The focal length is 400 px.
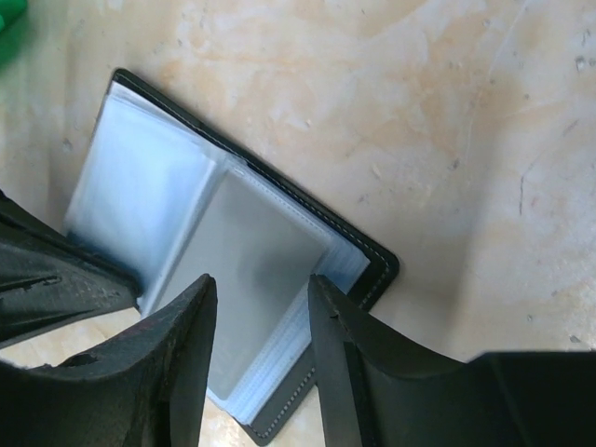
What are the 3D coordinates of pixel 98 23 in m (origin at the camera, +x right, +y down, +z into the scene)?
(-0.104, -0.104, 0.203)

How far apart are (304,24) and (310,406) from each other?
0.499 feet

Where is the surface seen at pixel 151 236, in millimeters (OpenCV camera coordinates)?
(-69, 6, 186)

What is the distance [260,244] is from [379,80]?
7.6 cm

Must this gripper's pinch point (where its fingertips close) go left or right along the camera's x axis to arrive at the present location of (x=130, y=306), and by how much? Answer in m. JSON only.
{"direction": "left", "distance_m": 0.069}

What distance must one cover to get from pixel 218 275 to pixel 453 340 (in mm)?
94

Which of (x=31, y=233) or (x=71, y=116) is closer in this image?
(x=31, y=233)

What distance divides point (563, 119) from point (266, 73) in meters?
0.104

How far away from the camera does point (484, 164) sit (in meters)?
0.131

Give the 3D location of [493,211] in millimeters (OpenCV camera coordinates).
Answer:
(62, -4, 131)

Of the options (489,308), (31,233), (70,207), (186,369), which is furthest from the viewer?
(70,207)

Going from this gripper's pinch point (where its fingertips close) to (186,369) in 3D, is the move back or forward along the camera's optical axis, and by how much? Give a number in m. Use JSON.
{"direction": "back", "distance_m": 0.058}

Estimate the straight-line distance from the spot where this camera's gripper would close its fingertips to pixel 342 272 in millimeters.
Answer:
29

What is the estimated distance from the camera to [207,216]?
0.171 m

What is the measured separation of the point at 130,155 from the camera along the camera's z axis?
0.181 metres

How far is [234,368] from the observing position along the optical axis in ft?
0.567

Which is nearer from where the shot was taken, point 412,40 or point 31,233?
point 412,40

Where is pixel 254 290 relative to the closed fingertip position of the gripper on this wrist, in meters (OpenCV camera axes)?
(-0.005, 0.006, 0.018)

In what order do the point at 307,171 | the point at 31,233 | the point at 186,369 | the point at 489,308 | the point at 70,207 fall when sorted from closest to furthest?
the point at 186,369
the point at 489,308
the point at 307,171
the point at 31,233
the point at 70,207

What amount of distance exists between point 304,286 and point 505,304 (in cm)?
6.9

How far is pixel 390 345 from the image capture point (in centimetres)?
8.3

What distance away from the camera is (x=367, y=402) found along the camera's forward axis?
0.065 metres

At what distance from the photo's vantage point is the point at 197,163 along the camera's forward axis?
170 millimetres

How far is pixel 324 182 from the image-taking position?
15.6 cm

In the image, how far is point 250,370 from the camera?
0.559 feet

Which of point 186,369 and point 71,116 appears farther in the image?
point 71,116
